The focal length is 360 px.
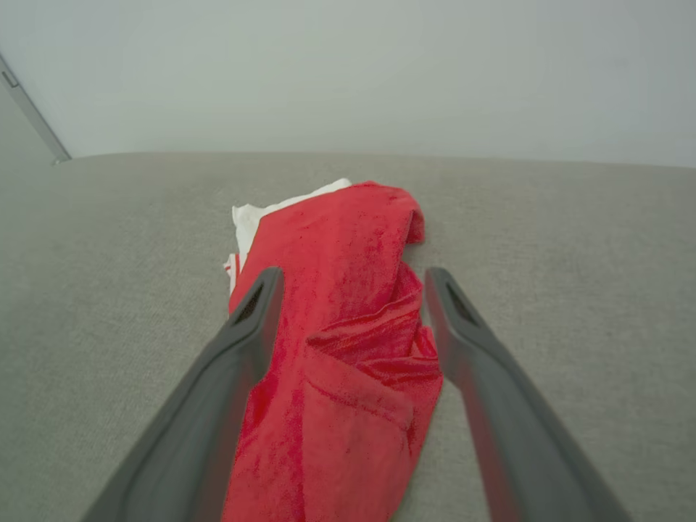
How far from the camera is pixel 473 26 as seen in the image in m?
0.498

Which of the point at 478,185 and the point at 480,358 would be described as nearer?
the point at 480,358

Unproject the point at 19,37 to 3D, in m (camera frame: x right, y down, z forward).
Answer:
(-0.701, -0.478, 0.707)

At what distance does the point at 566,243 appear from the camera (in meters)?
0.311

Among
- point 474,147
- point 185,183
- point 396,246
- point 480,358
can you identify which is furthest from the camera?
point 474,147

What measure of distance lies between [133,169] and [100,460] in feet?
1.457

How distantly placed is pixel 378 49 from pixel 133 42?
0.477 metres

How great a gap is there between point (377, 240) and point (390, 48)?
425mm

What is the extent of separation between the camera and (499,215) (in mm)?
347

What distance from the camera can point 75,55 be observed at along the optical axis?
0.704 m

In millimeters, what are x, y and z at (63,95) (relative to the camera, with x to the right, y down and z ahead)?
(-658, -383, 787)

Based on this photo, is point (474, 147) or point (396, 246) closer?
point (396, 246)

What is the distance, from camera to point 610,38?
0.462m

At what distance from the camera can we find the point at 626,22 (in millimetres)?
444

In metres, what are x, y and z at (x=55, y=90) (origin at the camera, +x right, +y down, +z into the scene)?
(-0.674, -0.394, 0.782)

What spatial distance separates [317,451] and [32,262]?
15.77 inches

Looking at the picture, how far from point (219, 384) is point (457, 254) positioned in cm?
27.1

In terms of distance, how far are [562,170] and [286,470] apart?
42.5 cm

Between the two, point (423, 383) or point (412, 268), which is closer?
point (423, 383)

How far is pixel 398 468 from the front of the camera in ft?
0.602

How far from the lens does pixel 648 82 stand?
0.482m

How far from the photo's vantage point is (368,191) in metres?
0.301

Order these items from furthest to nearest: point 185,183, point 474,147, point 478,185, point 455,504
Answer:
point 474,147, point 185,183, point 478,185, point 455,504
